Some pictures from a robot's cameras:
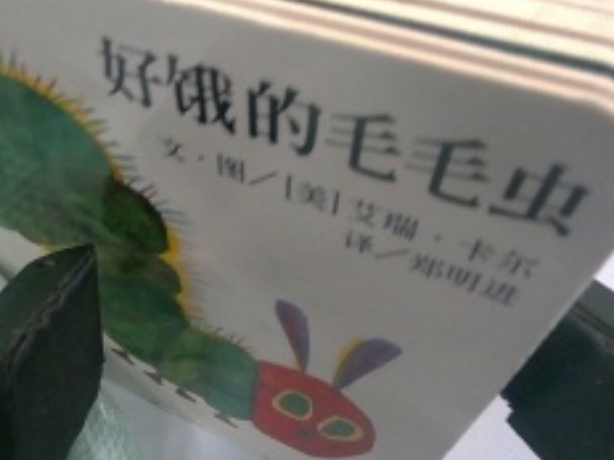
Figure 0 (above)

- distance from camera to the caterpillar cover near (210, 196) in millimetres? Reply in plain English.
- Around 66 mm.
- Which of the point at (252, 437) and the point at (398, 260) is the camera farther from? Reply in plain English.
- The point at (252, 437) lies farther out.
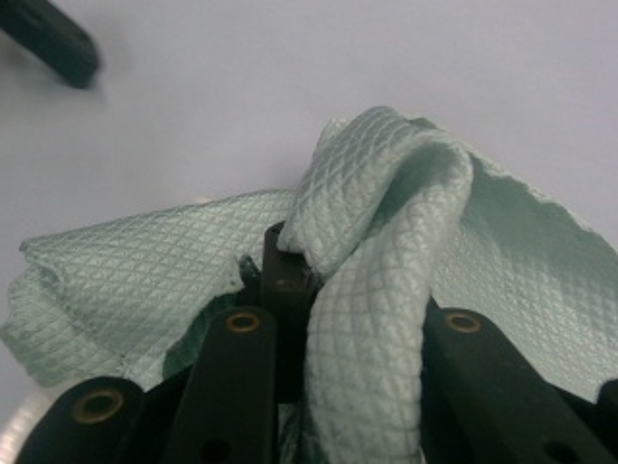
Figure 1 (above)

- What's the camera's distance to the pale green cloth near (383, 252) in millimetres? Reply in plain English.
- Estimated at 78 mm.
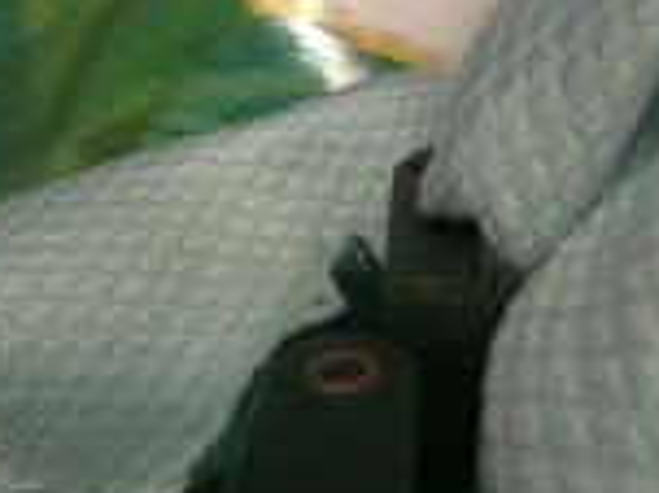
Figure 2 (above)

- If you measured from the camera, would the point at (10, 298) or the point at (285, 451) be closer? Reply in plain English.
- It's the point at (285, 451).
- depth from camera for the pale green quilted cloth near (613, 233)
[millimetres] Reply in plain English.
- Its depth is about 77 mm.
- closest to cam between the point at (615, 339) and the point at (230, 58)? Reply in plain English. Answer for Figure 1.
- The point at (615, 339) is closer.
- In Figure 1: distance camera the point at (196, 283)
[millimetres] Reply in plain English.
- Somewhere near 93 mm.
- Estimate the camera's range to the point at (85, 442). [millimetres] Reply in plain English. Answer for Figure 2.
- Maybe 93 mm.
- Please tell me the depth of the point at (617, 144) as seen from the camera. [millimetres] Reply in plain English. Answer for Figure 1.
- It's roughly 160 mm from the lens.
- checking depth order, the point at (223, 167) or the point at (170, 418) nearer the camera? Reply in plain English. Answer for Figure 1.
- That would be the point at (170, 418).
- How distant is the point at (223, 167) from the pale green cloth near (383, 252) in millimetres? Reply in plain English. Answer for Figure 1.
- About 90 mm.
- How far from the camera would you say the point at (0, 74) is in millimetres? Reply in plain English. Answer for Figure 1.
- 170 mm from the camera.
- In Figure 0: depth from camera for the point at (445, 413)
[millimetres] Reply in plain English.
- Somewhere near 80 mm.
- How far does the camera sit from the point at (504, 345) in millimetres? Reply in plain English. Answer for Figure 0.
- I'd say 63 mm.
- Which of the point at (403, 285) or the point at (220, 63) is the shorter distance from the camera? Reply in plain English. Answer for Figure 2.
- The point at (403, 285) sits closer.
